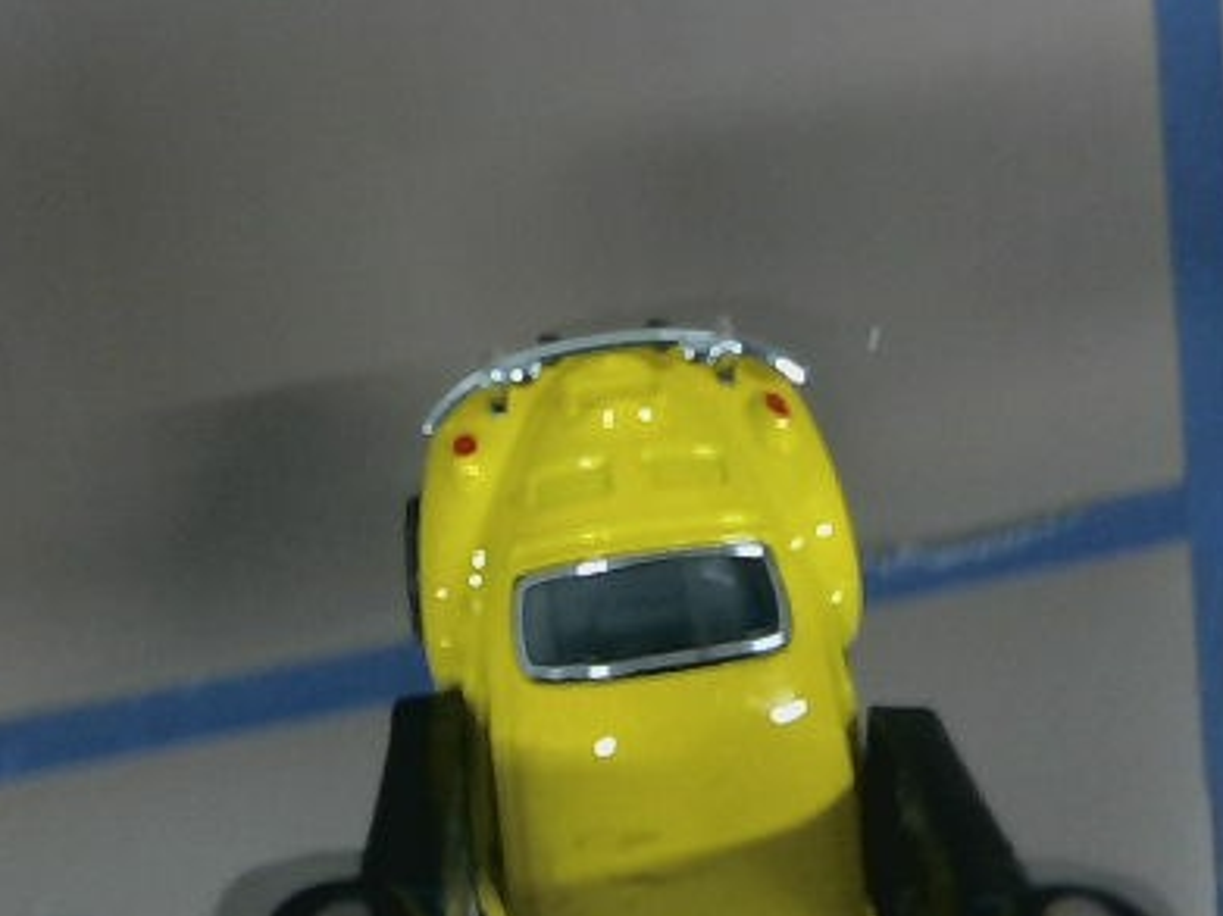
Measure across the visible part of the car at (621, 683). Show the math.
Actual size ≈ 3.7 cm
Edges: (463, 696), (846, 665)
Size in pixels = √((846 − 463)² + (696 − 665)²) = 384 px
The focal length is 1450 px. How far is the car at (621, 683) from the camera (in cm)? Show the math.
Depth = focal length × actual size / size in pixels = 1450 × 3.7 / 384 = 14.0 cm
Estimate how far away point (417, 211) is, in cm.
19.7
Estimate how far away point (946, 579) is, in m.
0.218
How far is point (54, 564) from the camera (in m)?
0.204
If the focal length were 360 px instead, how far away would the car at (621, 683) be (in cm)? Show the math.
Depth = focal length × actual size / size in pixels = 360 × 3.7 / 384 = 3.5 cm
